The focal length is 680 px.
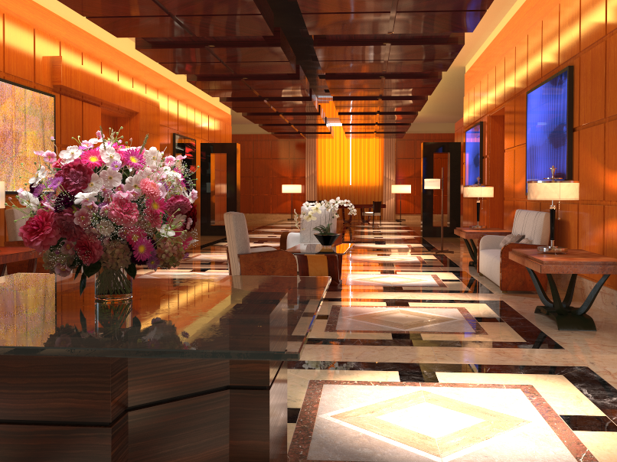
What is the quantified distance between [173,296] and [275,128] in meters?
19.7

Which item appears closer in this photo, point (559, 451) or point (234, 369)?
point (234, 369)

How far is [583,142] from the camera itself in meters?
7.14

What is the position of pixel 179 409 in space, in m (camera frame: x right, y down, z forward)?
(-0.42, 0.58, 2.21)

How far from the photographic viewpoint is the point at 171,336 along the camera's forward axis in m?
1.94

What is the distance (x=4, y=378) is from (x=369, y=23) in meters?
7.27

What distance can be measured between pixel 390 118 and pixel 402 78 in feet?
21.6

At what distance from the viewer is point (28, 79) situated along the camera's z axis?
925 centimetres

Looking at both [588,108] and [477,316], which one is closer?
[477,316]

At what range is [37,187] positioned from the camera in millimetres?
2472

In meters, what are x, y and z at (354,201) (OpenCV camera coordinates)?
(1.98, -1.28, 29.41)

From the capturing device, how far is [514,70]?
10432 millimetres

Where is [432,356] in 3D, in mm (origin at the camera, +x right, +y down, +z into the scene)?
(873, 888, 4815)

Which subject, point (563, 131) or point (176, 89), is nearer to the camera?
point (563, 131)

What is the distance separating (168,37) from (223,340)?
8.53 m

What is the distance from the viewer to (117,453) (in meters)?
2.01

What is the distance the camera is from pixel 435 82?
12934mm

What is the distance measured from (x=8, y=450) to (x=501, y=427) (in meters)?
2.30

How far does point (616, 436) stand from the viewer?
10.7ft

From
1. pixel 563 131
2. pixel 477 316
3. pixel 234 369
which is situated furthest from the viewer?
pixel 563 131

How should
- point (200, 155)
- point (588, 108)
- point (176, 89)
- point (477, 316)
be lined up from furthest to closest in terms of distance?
point (200, 155)
point (176, 89)
point (588, 108)
point (477, 316)

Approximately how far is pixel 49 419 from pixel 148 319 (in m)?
0.41

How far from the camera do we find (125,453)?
2079 millimetres
